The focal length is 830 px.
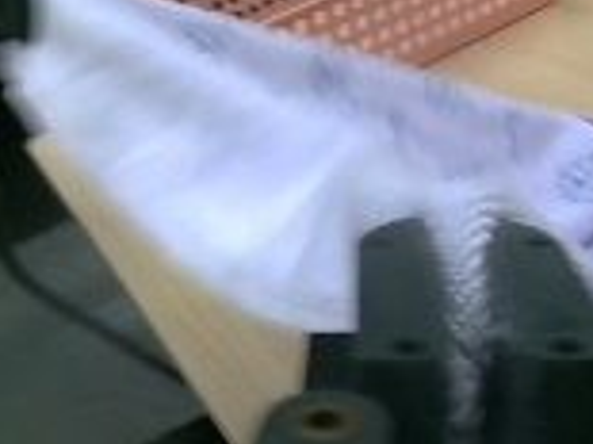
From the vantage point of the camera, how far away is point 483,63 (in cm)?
59.8

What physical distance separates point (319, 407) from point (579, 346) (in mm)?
26

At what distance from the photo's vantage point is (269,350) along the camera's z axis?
1.325 ft

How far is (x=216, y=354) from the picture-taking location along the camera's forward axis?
0.414 metres

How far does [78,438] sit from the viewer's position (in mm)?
1420

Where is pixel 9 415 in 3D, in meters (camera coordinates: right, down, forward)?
(-0.502, 0.342, 1.515)

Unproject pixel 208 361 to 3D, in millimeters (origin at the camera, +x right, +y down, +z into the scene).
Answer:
(-42, 68, 409)

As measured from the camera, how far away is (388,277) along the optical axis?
9.4cm

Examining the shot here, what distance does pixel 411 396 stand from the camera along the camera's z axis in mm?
77

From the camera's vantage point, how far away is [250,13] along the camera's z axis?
74.5 centimetres

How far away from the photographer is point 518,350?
0.079 metres

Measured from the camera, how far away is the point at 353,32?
573 millimetres

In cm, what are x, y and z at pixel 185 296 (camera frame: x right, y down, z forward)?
(-5.9, 4.1, 46.2)
